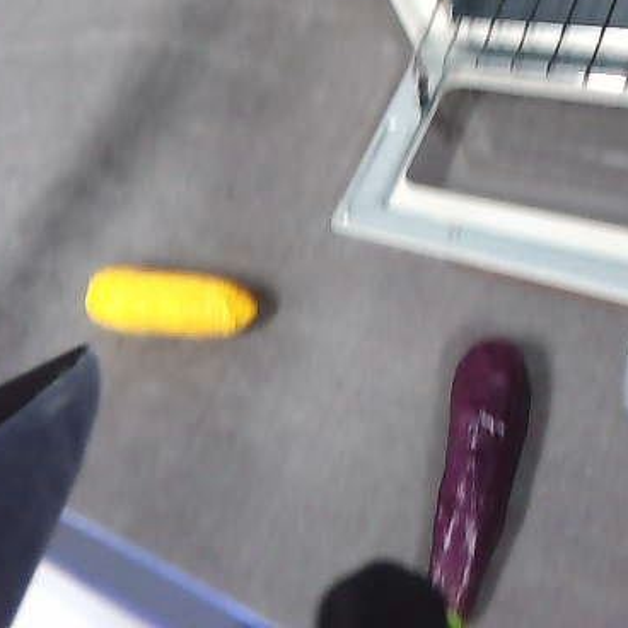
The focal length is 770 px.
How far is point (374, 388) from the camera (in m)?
0.476
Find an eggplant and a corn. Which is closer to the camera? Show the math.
Eggplant: pixel (480, 465), depth ≈ 39.7 cm
Corn: pixel (169, 302), depth ≈ 50.8 cm
Comparison: 39.7 < 50.8
Answer: eggplant
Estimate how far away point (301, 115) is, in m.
0.600
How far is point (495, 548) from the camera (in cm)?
40.2
